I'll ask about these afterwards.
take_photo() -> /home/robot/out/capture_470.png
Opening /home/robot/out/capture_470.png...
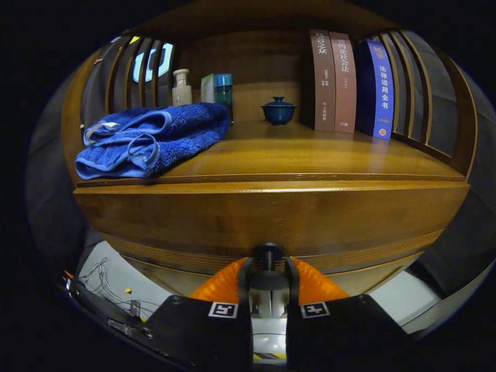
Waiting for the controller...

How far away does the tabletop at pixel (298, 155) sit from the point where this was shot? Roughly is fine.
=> Around 14 cm.
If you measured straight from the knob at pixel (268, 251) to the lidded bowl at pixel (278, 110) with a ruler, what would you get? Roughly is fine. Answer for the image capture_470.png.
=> approx 28 cm
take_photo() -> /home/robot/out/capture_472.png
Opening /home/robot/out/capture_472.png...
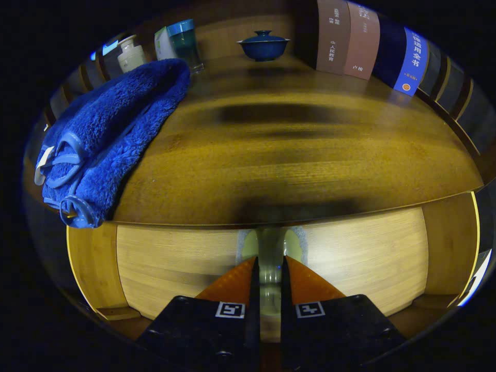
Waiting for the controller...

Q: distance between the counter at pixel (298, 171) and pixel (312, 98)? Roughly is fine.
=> It comes to 8 cm.
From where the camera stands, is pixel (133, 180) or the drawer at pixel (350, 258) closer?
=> The drawer at pixel (350, 258) is closer to the camera.
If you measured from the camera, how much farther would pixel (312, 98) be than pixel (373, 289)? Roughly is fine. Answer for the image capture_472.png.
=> About 5 cm further away.
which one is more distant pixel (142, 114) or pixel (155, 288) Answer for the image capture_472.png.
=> I'd go with pixel (142, 114).
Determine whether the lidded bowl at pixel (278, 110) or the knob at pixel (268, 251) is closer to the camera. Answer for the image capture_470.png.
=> The knob is closer to the camera.
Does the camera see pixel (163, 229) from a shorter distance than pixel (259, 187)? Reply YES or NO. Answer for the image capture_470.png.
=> NO
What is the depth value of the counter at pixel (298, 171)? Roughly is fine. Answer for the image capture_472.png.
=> About 8 cm from the camera.
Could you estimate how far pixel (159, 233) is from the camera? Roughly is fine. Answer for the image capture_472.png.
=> Maybe 9 cm.
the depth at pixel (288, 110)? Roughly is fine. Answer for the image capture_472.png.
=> Depth: 10 cm.
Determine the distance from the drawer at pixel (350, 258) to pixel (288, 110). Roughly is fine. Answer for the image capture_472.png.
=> 11 cm
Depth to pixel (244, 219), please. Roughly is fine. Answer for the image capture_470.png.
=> Maybe 11 cm.
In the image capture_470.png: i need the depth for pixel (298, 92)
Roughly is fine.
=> Depth: 36 cm.
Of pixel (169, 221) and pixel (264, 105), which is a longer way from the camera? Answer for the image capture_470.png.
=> My answer is pixel (264, 105).
